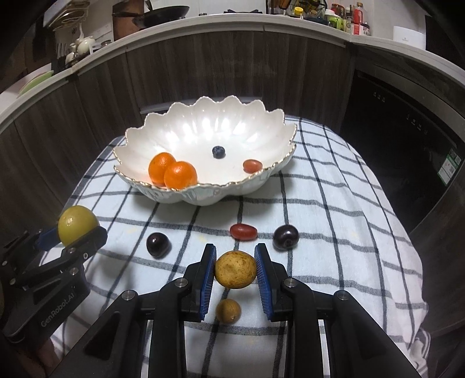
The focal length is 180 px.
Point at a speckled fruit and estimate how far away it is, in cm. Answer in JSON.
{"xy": [241, 231], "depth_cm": 19.2}
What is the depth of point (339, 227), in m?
0.197
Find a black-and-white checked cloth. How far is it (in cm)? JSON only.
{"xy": [354, 246], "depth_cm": 17.6}
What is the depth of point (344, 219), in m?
0.203
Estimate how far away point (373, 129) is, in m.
0.478
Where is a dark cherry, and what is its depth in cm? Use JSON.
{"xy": [286, 236], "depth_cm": 17.6}
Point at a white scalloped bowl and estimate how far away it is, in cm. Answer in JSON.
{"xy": [249, 131], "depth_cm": 32.3}
